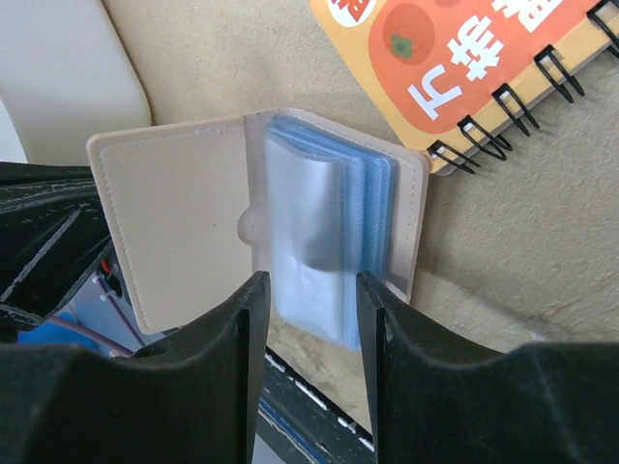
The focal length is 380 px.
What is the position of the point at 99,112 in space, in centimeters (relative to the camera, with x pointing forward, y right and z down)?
(22.9, -13.2, -7.6)

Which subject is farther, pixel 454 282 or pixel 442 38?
pixel 454 282

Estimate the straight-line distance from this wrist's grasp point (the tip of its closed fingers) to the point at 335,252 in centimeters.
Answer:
1.3

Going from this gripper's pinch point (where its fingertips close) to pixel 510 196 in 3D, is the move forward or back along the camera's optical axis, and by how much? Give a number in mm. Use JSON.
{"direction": "back", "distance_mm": 28}

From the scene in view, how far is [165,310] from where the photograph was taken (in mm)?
185

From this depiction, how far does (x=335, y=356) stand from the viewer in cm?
22.5

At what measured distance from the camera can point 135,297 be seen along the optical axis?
17.5cm

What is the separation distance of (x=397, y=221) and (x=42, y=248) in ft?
0.496

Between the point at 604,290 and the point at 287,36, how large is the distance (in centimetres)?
14.6

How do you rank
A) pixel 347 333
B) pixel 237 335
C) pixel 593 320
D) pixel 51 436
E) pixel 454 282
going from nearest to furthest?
1. pixel 51 436
2. pixel 237 335
3. pixel 593 320
4. pixel 454 282
5. pixel 347 333

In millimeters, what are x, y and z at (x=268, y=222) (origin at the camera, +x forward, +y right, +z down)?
(172, -21, -6)

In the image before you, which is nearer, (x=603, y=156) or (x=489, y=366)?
(x=489, y=366)

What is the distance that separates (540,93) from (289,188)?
0.088m

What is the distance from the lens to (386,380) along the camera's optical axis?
0.084 metres

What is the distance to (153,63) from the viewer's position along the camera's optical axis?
9.19 inches

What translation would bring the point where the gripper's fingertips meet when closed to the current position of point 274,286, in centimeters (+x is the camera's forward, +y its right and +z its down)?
(3.5, -1.9, 0.8)

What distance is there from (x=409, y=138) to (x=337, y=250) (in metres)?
0.051

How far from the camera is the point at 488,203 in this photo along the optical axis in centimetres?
12.7

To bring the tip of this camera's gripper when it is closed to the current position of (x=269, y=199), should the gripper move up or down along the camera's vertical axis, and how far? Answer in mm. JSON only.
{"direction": "up", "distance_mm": 32}

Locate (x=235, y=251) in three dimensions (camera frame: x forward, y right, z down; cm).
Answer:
(18.5, -3.9, 0.7)

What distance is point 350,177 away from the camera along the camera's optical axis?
0.134m

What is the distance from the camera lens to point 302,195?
145 mm

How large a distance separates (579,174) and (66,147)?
0.252m

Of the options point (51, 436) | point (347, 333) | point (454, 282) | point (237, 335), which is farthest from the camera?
point (347, 333)

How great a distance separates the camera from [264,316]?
12.7 centimetres

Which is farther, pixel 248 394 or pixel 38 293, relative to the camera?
pixel 38 293

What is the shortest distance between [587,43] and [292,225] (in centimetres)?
10.8
